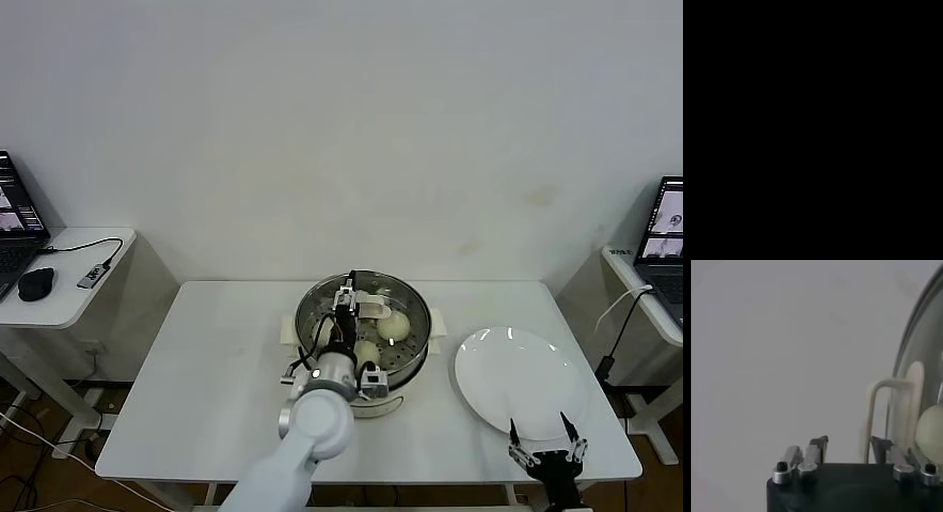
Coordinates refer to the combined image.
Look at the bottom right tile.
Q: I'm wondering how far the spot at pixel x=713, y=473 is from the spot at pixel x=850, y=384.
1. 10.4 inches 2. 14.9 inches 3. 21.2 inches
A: 2
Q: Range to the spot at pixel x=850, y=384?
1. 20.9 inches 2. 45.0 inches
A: 1
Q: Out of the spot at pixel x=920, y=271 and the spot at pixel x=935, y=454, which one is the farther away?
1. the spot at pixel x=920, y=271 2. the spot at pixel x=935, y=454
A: 1
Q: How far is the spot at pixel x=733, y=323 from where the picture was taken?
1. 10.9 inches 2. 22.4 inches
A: 2
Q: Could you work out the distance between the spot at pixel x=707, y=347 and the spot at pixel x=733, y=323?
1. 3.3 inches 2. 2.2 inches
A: 1
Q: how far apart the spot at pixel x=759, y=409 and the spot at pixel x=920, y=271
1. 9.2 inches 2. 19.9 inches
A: 2
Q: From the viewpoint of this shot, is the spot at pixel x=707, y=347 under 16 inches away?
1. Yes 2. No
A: 2
